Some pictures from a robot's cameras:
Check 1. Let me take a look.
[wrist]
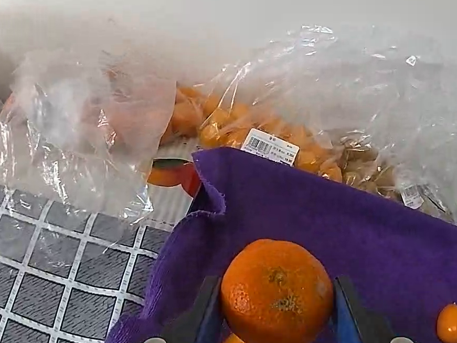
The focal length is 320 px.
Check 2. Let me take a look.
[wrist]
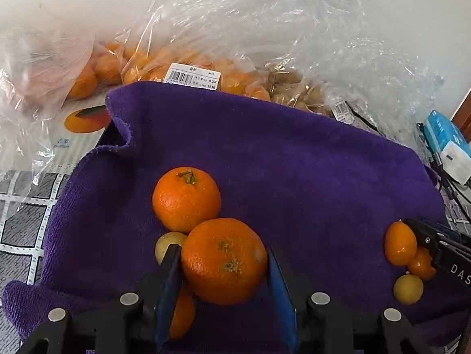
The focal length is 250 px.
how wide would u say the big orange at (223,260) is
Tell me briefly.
Width-wise, the big orange at (223,260) comes in at 0.037 m.
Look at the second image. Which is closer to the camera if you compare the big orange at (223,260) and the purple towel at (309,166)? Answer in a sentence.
Between the big orange at (223,260) and the purple towel at (309,166), the one closer to the camera is the big orange.
